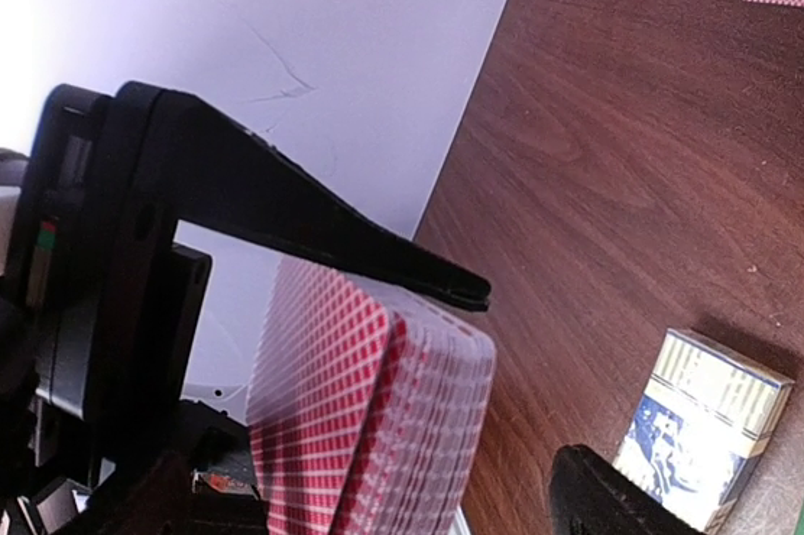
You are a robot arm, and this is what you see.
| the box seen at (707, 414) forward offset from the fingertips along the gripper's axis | 54 mm |
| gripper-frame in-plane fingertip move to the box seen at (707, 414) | 146 mm right / 55 mm down |
